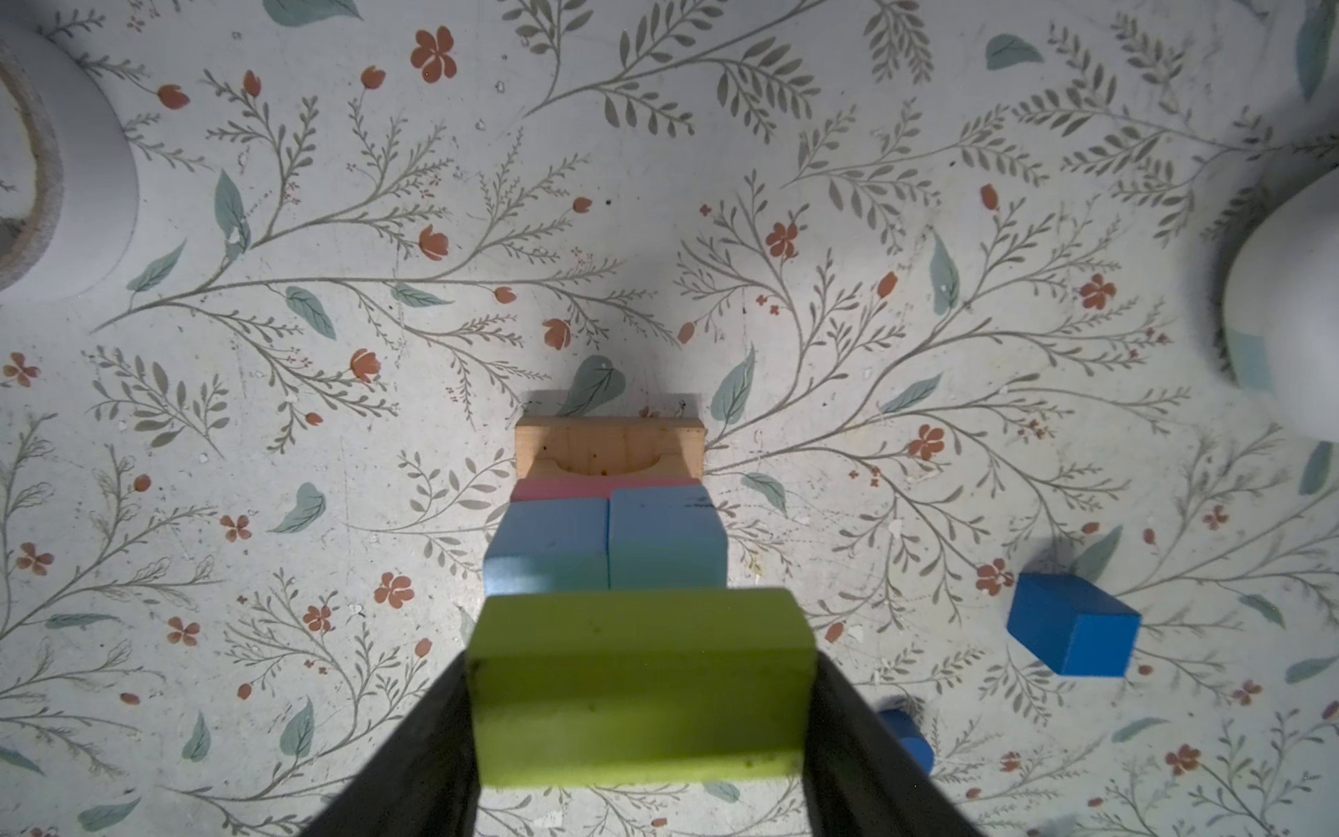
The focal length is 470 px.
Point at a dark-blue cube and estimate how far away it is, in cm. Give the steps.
Pixel: (1071, 623)
Edge pixels: (1061, 675), (1084, 580)
Apparent size = √((1084 - 1061)² + (675 - 580)²) = 98 px
True size ≈ 4.2 cm
Depth = focal length × true size / apparent size = 470 × 4.2 / 98 = 20.1 cm
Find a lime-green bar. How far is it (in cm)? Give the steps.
Pixel: (657, 684)
Edge pixels: (470, 693), (812, 680)
Apparent size = √((812 - 470)² + (693 - 680)²) = 342 px
True size ≈ 5.9 cm
Depth = focal length × true size / apparent size = 470 × 5.9 / 342 = 8.1 cm
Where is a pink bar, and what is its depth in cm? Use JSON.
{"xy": [537, 486], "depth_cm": 14.8}
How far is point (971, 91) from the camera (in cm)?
18.0
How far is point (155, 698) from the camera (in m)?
0.212
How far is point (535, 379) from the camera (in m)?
0.193
